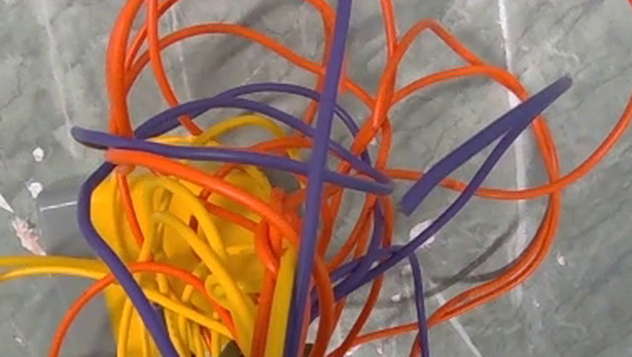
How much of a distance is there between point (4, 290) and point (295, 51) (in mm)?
94

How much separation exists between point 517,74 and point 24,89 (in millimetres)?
117

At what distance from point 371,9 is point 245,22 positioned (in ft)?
0.097

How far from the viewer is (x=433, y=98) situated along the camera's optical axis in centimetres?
18.0

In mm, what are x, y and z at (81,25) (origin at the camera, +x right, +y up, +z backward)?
(-54, 34, -170)

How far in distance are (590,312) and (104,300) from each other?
0.129 metres

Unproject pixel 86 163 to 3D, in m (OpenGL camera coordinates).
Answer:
(-0.055, 0.003, -0.176)

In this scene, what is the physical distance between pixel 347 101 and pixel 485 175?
0.128ft

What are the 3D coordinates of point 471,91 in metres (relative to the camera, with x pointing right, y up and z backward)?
(0.038, 0.021, -0.181)

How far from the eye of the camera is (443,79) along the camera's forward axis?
175 mm

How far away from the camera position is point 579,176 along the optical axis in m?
0.185

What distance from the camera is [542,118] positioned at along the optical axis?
18.3 centimetres

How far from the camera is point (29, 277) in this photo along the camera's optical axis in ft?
0.589

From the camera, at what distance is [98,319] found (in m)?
0.183

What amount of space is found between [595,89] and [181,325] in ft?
0.380

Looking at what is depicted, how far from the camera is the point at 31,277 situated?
18.0 centimetres

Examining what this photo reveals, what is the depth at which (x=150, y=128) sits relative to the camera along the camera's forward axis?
0.151m

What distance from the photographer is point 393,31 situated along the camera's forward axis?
0.173 m
